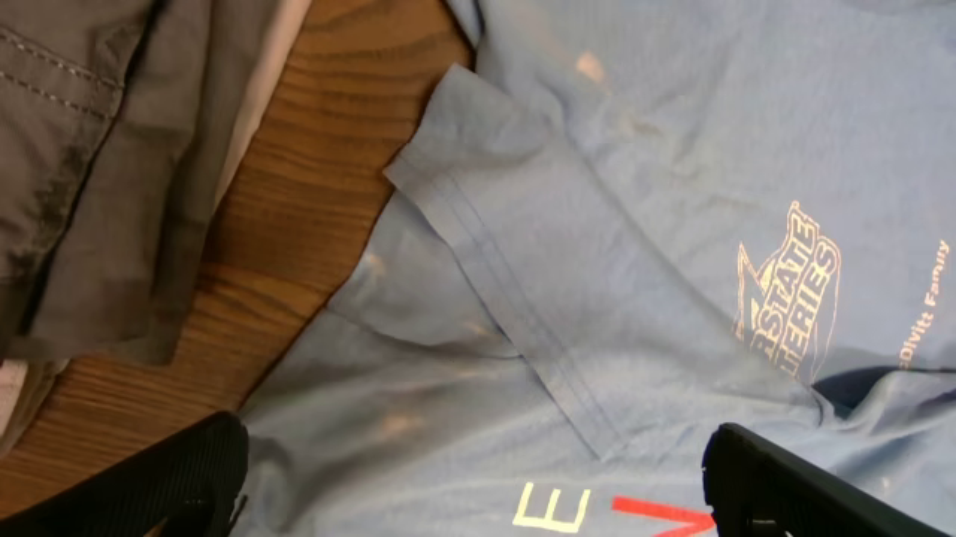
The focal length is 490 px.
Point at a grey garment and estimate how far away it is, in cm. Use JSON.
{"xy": [111, 300], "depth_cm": 13.1}
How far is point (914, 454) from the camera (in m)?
0.252
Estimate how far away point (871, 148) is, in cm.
22.5
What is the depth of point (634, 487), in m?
0.231
